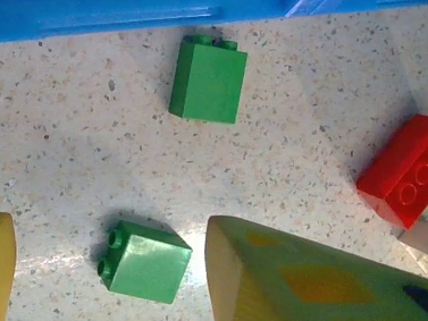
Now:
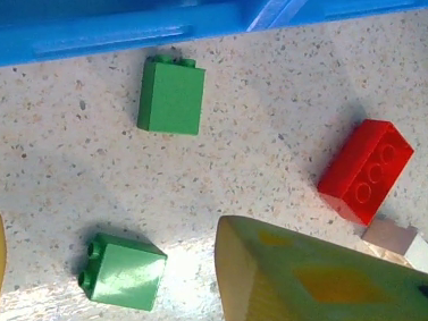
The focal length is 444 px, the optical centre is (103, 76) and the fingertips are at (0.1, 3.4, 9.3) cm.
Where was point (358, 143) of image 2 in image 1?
[406, 140]
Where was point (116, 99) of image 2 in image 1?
[148, 80]
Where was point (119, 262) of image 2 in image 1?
[141, 253]
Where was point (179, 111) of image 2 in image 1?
[216, 97]
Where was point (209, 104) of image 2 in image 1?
[248, 91]
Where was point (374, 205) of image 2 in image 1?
[418, 208]
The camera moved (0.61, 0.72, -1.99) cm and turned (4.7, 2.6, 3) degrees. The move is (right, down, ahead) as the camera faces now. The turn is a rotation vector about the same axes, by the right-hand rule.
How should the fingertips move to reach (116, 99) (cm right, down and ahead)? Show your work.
Same point in image 1: (148, 80)
Lens distortion: small
Without the rotation = (148, 80) rotated by (-4.7, -2.6, -3) degrees = (129, 115)
Parallax in y = 115 - 99 = 16 px
Pixels from centre = 115 - 76 = 39 px
Depth = (focal length * move down - pixels from centre * move ahead) / parallax = (444 * 0.72 - 39 * (-1.99)) / 16 = (319.68 - (-77.61)) / 16 = 397.29 / 16 = 24.8 cm
Right of the camera = (x - centre x) * depth / focal length = (116 - 103) * 24.8 / 444 = 0.7 cm
Down from the camera = (y - centre y) * depth / focal length = (99 - 76) * 24.8 / 444 = 1.3 cm
From the fingertips = (right, down, depth) - fingertips = (0.7, 1.3, 24.8) - (0.1, 3.4, 9.3) = (0.6, -2.1, 15.5) cm
Would the fingertips close on that exact spot? no
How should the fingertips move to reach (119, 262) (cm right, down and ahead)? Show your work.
Same point in image 1: (141, 253)
Lens distortion: small
Without the rotation = (141, 253) rotated by (-4.7, -2.6, -3) degrees = (132, 294)
Parallax in y = 294 - 262 = 32 px
Pixels from centre = 294 - 76 = 218 px
Depth = (focal length * move down - pixels from centre * move ahead) / parallax = (444 * 0.72 - 218 * (-1.99)) / 32 = (319.68 - (-433.82)) / 32 = 753.5 / 32 = 23.5 cm
Right of the camera = (x - centre x) * depth / focal length = (119 - 103) * 23.5 / 444 = 0.8 cm
Down from the camera = (y - centre y) * depth / focal length = (262 - 76) * 23.5 / 444 = 9.8 cm
From the fingertips = (right, down, depth) - fingertips = (0.8, 9.8, 23.5) - (0.1, 3.4, 9.3) = (0.7, 6.4, 14.2) cm
Would the fingertips close on that exact spot? no
